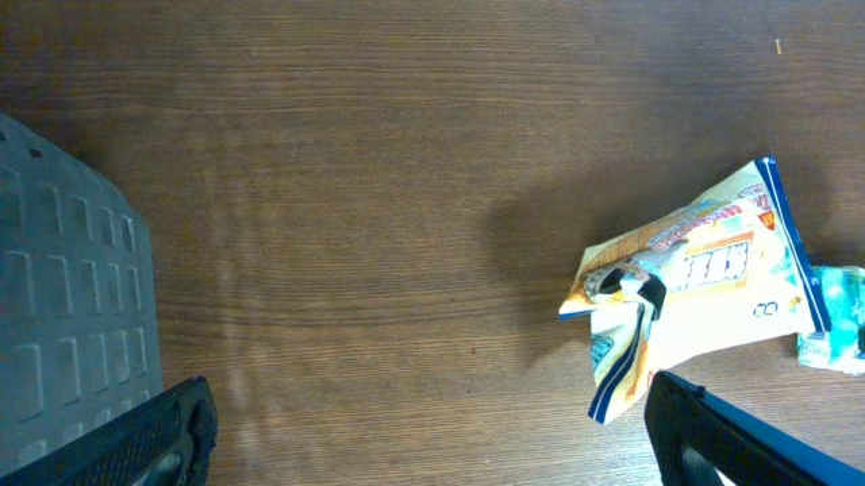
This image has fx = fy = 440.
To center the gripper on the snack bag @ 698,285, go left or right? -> Right.
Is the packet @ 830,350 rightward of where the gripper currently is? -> Yes.
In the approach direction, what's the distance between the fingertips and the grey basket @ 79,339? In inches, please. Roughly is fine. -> About 4in.
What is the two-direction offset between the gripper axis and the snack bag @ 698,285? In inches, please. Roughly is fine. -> Right by 7in, down by 3in.
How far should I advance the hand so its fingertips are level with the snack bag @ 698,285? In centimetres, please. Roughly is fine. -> About 18cm.
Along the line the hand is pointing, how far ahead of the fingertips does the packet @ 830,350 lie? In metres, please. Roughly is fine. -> About 0.19m.
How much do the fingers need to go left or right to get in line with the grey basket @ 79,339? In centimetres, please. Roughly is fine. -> Left by 17cm.
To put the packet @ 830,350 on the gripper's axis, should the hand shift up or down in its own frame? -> Down.
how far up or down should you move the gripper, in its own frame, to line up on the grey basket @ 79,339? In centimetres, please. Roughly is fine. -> Down by 6cm.
